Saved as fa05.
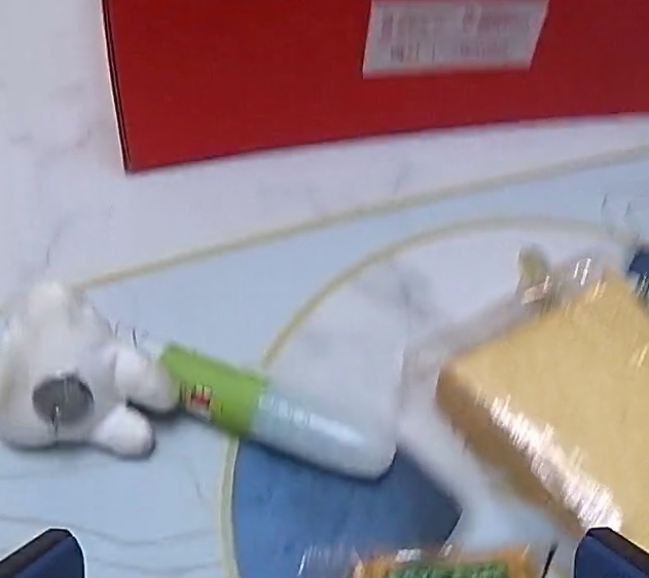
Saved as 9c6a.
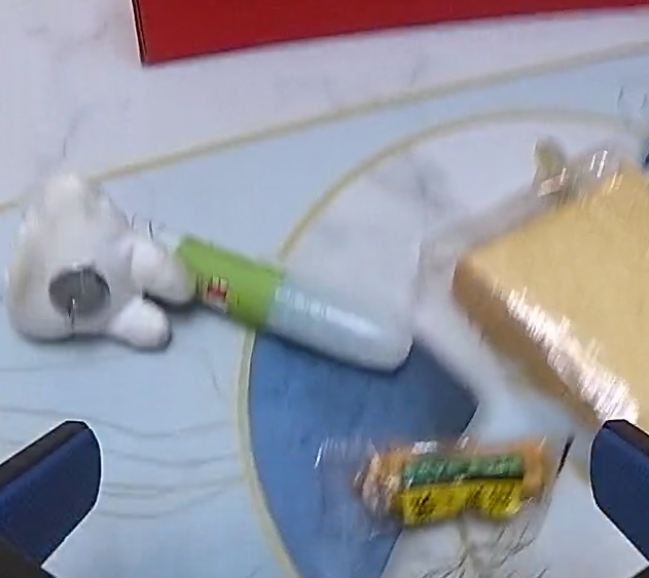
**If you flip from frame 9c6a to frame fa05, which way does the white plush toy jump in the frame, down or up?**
down

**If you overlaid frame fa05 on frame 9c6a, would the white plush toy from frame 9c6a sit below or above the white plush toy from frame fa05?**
above

